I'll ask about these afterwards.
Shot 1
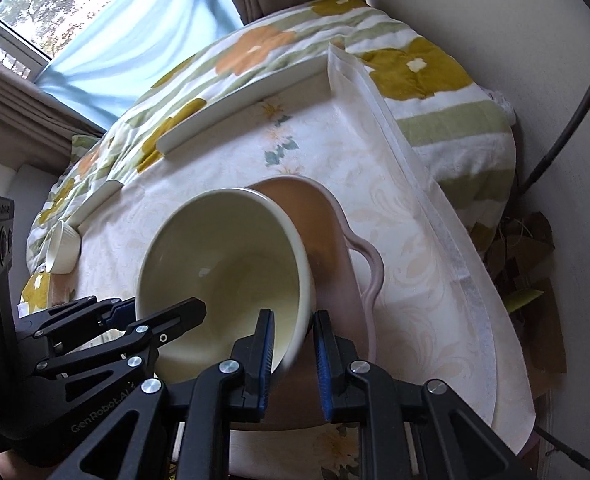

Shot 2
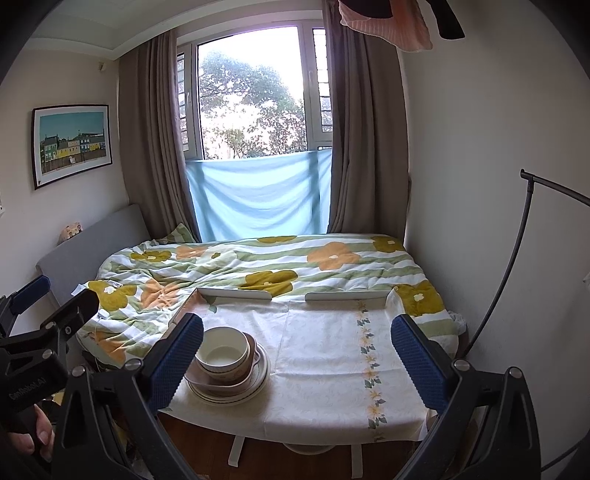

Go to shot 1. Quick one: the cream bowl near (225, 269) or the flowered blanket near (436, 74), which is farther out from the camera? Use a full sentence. Of the pair the flowered blanket near (436, 74) and the cream bowl near (225, 269), the one farther out is the flowered blanket.
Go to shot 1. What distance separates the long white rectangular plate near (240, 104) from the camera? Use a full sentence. The depth of the long white rectangular plate near (240, 104) is 10.7 in.
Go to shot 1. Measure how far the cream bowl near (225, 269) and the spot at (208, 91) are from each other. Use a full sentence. The distance from the cream bowl near (225, 269) to the spot at (208, 91) is 29.8 in.
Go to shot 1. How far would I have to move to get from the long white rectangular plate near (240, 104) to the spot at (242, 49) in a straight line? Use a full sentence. Taking depth into account, the long white rectangular plate near (240, 104) and the spot at (242, 49) are 26.6 in apart.
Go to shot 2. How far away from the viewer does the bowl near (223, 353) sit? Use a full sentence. The bowl near (223, 353) has a depth from the camera of 17.2 in.
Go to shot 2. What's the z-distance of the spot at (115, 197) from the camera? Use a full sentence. The spot at (115, 197) sits 51.6 in from the camera.
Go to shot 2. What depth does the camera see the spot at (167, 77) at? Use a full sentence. The depth of the spot at (167, 77) is 43.8 in.
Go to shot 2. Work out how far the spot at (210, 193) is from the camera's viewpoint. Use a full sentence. The z-distance from the camera to the spot at (210, 193) is 66.9 in.
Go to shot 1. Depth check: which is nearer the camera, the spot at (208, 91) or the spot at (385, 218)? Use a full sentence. In the depth comparison of the spot at (208, 91) and the spot at (385, 218), the closer one is the spot at (385, 218).
